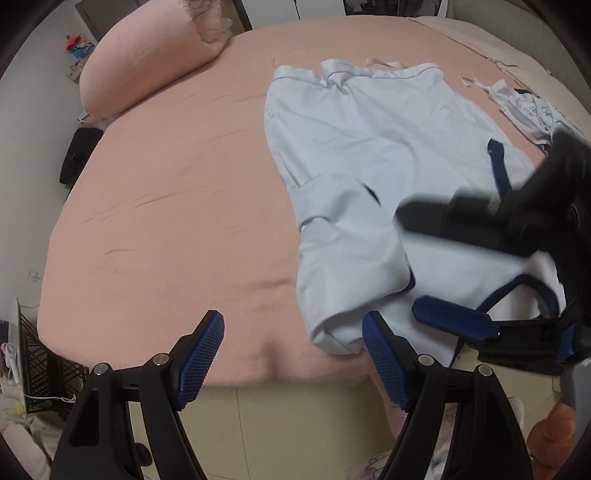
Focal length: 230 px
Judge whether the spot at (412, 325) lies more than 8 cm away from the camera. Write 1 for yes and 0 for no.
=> 1
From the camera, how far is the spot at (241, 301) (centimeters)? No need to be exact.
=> 19 cm.
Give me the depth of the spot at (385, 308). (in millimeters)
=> 144 mm.
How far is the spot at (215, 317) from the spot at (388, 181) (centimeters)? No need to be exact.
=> 17 cm.
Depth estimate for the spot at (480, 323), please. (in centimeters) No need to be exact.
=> 10 cm.
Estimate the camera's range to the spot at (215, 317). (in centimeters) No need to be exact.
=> 10 cm.
